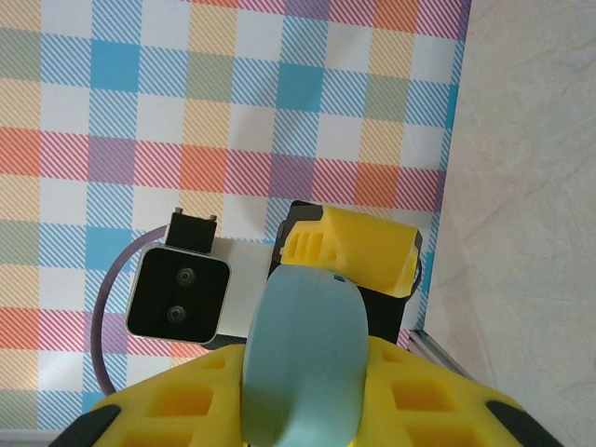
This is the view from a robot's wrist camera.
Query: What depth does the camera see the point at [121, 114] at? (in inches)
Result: 27.3 inches
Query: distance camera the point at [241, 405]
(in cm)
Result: 7.3 centimeters
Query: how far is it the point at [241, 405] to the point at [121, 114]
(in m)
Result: 0.740 meters
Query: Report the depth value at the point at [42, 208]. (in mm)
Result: 706 millimeters
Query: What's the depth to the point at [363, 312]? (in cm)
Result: 8.5 centimeters
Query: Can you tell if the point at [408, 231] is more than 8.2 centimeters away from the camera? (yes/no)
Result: yes
